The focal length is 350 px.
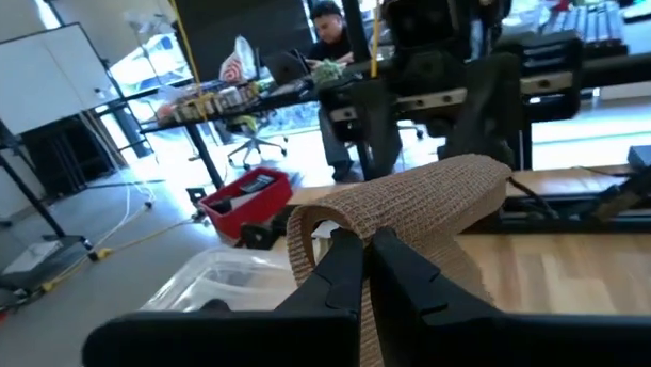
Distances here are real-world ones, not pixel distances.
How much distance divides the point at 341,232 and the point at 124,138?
16.752 ft

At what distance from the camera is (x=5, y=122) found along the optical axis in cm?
344.2

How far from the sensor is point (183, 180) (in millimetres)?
3692

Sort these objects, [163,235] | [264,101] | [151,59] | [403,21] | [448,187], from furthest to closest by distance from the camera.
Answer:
[151,59], [163,235], [264,101], [403,21], [448,187]

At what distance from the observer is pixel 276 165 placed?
3302mm

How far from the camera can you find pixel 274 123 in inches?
139.28

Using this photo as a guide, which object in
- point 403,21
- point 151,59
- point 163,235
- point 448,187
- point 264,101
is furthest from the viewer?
point 151,59

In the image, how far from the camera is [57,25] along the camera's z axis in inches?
156.41

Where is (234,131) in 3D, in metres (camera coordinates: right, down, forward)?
(-0.910, -0.518, 3.478)

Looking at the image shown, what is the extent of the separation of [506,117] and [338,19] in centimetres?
247.5

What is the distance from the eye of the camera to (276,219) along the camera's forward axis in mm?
691

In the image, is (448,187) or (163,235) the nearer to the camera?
(448,187)

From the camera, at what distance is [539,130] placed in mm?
2478

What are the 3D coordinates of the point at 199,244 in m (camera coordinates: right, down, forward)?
(-0.887, 0.433, 2.423)

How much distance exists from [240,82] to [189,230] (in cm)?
118.8

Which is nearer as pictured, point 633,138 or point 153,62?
point 633,138

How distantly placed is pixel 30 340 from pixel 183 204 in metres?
1.434

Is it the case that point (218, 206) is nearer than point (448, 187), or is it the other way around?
point (448, 187)

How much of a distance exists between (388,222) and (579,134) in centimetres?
276.2

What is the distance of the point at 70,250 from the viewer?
2779 mm

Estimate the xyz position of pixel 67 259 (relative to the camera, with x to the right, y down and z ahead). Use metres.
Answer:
(-2.034, 0.602, 2.695)

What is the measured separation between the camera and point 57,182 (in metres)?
4.051

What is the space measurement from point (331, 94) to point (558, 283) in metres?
0.358
